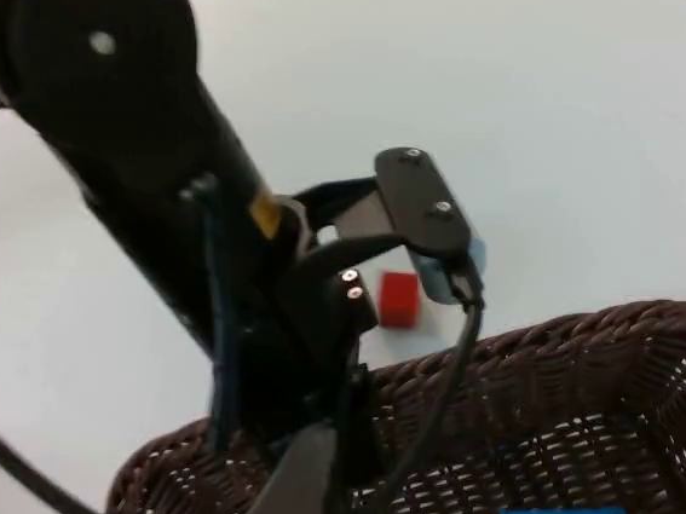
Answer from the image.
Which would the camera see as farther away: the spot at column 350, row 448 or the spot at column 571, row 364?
spot at column 571, row 364
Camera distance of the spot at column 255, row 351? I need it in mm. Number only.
278
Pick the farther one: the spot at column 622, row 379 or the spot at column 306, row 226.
spot at column 622, row 379
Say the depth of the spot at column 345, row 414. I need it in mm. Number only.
313
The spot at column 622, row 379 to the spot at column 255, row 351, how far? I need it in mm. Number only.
252
